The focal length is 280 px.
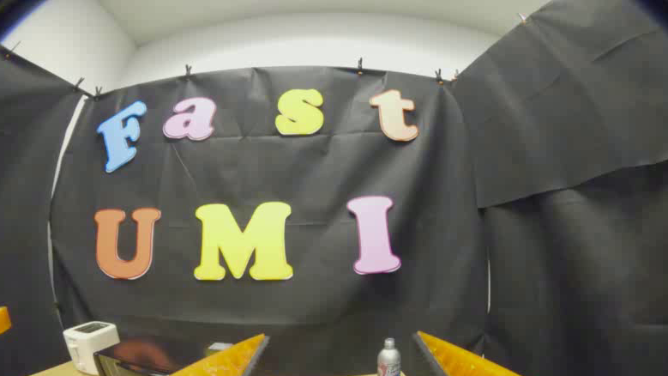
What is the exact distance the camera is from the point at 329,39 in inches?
56.88

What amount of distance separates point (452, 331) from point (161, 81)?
1818mm

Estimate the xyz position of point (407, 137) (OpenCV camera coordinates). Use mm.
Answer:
(307, -248, 1130)

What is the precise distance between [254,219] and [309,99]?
0.635m

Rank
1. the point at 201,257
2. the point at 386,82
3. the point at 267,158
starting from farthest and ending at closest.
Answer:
1. the point at 386,82
2. the point at 267,158
3. the point at 201,257

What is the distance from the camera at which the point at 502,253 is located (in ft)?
2.615

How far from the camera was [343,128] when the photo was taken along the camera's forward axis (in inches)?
44.76

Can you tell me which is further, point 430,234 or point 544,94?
point 430,234

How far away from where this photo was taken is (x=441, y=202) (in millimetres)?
1016

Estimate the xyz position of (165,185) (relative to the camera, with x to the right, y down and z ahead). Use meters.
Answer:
(-0.644, -0.035, 0.929)

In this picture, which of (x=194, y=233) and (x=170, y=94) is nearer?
(x=194, y=233)

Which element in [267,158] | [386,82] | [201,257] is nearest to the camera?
[201,257]

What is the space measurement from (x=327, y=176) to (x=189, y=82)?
2.857ft

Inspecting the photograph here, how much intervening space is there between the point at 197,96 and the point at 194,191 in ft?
1.723

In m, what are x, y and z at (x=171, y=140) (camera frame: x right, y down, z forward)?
(-0.670, -0.253, 1.004)

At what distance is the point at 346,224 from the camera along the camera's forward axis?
0.971 meters

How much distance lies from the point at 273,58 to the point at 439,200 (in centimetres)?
113.7

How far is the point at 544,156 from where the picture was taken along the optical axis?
65.2 cm

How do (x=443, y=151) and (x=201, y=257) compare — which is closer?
(x=201, y=257)

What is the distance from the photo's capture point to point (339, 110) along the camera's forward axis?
117.5cm

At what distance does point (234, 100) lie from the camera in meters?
1.116

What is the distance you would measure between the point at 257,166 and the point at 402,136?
601mm

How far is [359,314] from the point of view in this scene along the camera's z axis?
2.813 ft
